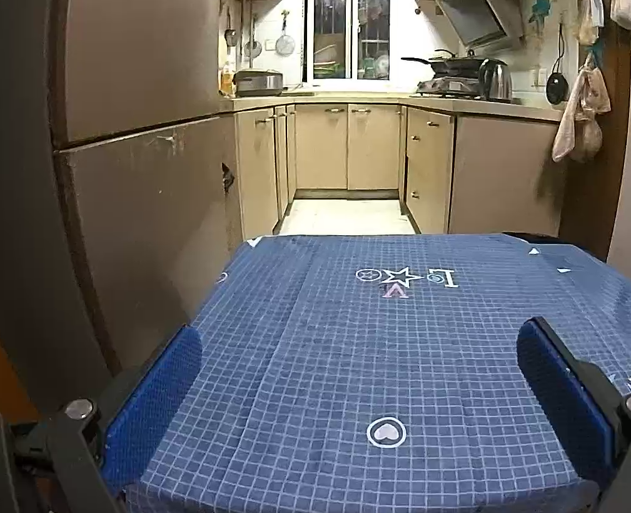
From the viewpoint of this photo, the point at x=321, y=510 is 25.4 centimetres away.
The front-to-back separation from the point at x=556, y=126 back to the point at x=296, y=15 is 153.3 centimetres.
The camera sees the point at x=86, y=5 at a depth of 38.2 centimetres.
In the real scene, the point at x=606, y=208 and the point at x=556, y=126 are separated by 37.7 centimetres, point to point.
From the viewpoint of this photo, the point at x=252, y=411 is 35.5 centimetres away.
